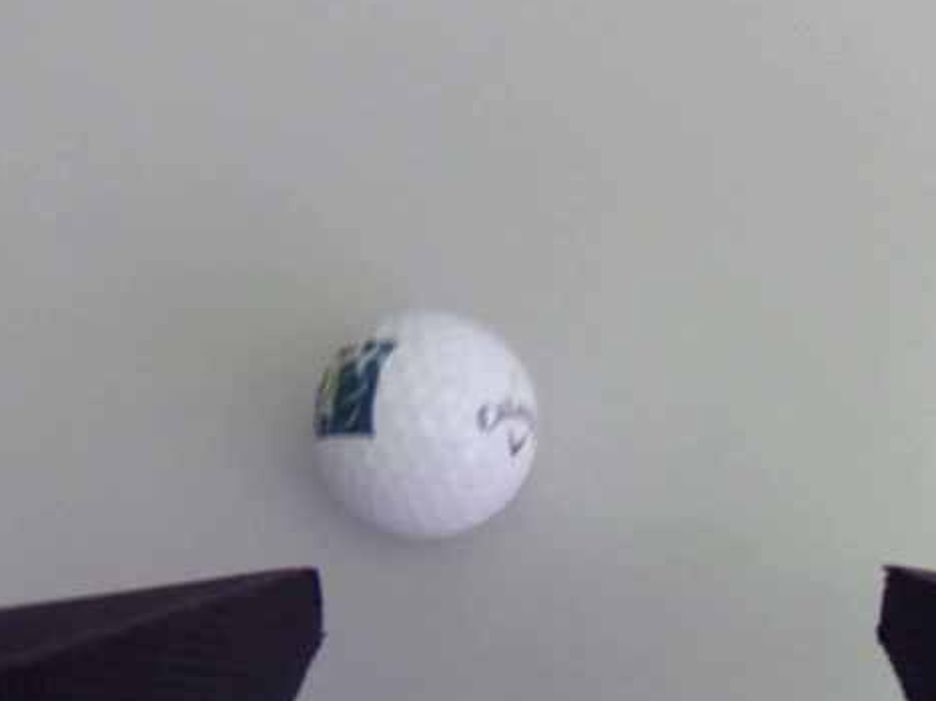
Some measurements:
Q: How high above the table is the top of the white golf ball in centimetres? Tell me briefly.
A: It reaches 4.3 cm.
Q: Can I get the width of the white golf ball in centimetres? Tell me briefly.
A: The white golf ball: about 4.0 cm.
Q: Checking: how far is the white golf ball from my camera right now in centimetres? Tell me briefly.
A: That's 15.5 cm.
